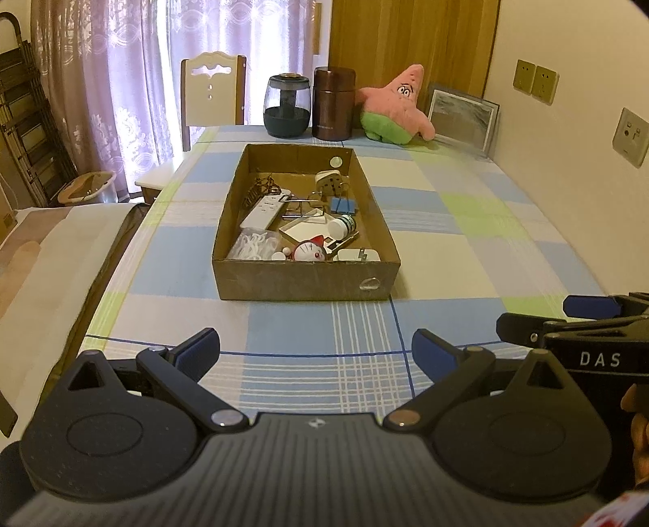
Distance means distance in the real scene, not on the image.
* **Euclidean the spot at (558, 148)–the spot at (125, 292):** 876 millimetres
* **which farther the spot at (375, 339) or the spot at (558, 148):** The spot at (558, 148)
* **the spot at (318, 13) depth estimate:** 847 millimetres
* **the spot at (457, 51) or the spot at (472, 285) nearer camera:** The spot at (472, 285)
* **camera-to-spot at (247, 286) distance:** 337 millimetres
